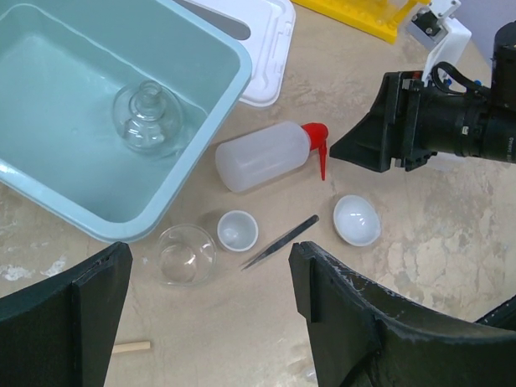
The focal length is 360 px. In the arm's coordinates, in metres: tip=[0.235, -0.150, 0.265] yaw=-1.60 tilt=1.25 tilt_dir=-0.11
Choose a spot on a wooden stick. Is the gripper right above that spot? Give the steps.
Wooden stick: at (141, 345)
Going straight down, the gripper lands at: (164, 306)
Gap right in the image ≈ -0.020 m
Gap up in the image ≈ -0.038 m
Image right, in the arm's axes = (cos(yaw), sin(yaw)) = (cos(-1.60), sin(-1.60)) = (-0.029, -1.000)
Image up, in the arm's axes = (-sin(yaw), cos(yaw)) = (1.000, -0.029)
Move = gap right × image right + gap up × image up = -0.020 × (-0.029, -1.000) + (-0.038) × (1.000, -0.029) = (-0.037, 0.021) m
Goal = tip + move = (0.235, -0.150) + (-0.037, 0.021) = (0.198, -0.129) m
Length of the move = √((-0.037)² + 0.021²) = 0.043 m
Lined up (within 0.02 m)? 0.043 ≥ 0.02, so no
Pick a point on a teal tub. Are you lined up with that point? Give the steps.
Teal tub: at (6, 60)
Going straight down, the gripper lands at: (164, 306)
Gap right in the image ≈ -0.206 m
Gap up in the image ≈ 0.264 m
Image right, in the arm's axes = (cos(yaw), sin(yaw)) = (cos(-1.60), sin(-1.60)) = (-0.029, -1.000)
Image up, in the arm's axes = (-sin(yaw), cos(yaw)) = (1.000, -0.029)
Move = gap right × image right + gap up × image up = -0.206 × (-0.029, -1.000) + 0.264 × (1.000, -0.029) = (0.270, 0.198) m
Goal = tip + move = (0.235, -0.150) + (0.270, 0.198) = (0.505, 0.048) m
Length of the move = √(0.270² + 0.198²) = 0.335 m
Lined up (within 0.02 m)? 0.335 ≥ 0.02, so no
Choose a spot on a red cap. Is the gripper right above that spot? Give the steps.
Red cap: at (317, 131)
Going straight down, the gripper lands at: (164, 306)
Gap right in the image ≈ 0.167 m
Gap up in the image ≈ 0.211 m
Image right, in the arm's axes = (cos(yaw), sin(yaw)) = (cos(-1.60), sin(-1.60)) = (-0.029, -1.000)
Image up, in the arm's axes = (-sin(yaw), cos(yaw)) = (1.000, -0.029)
Move = gap right × image right + gap up × image up = 0.167 × (-0.029, -1.000) + 0.211 × (1.000, -0.029) = (0.206, -0.173) m
Goal = tip + move = (0.235, -0.150) + (0.206, -0.173) = (0.441, -0.323) m
Length of the move = √(0.206² + (-0.173)²) = 0.269 m
Lined up (within 0.02 m)? 0.269 ≥ 0.02, so no
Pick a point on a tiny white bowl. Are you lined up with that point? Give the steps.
Tiny white bowl: at (238, 228)
Going straight down, the gripper lands at: (164, 306)
Gap right in the image ≈ 0.070 m
Gap up in the image ≈ 0.081 m
Image right, in the arm's axes = (cos(yaw), sin(yaw)) = (cos(-1.60), sin(-1.60)) = (-0.029, -1.000)
Image up, in the arm's axes = (-sin(yaw), cos(yaw)) = (1.000, -0.029)
Move = gap right × image right + gap up × image up = 0.070 × (-0.029, -1.000) + 0.081 × (1.000, -0.029) = (0.079, -0.072) m
Goal = tip + move = (0.235, -0.150) + (0.079, -0.072) = (0.314, -0.222) m
Length of the move = √(0.079² + (-0.072)²) = 0.107 m
Lined up (within 0.02 m)? 0.107 ≥ 0.02, so no
